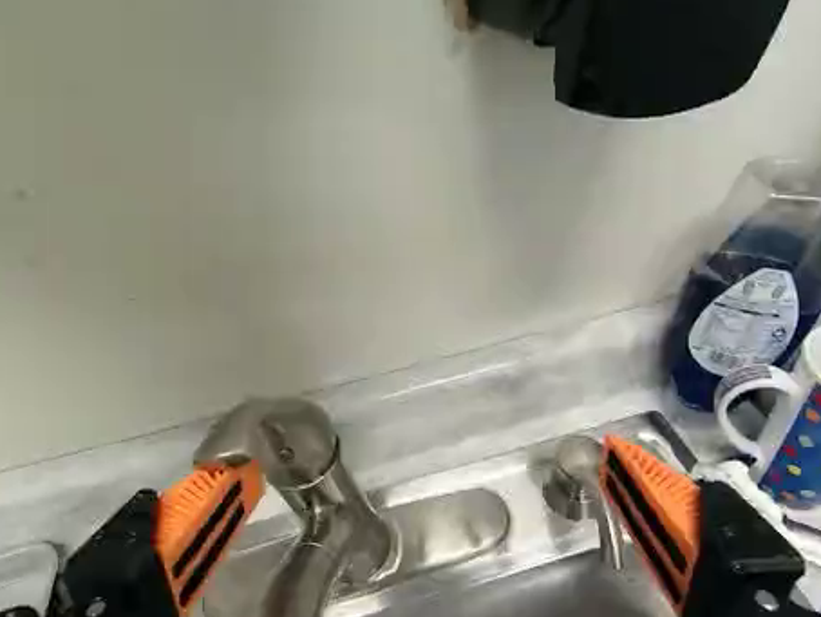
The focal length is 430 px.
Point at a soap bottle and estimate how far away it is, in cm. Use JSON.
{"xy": [791, 219], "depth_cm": 26.6}
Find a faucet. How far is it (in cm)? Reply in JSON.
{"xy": [288, 436], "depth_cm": 23.5}
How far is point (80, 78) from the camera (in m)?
0.197
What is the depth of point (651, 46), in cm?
15.6
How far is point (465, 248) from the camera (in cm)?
31.7
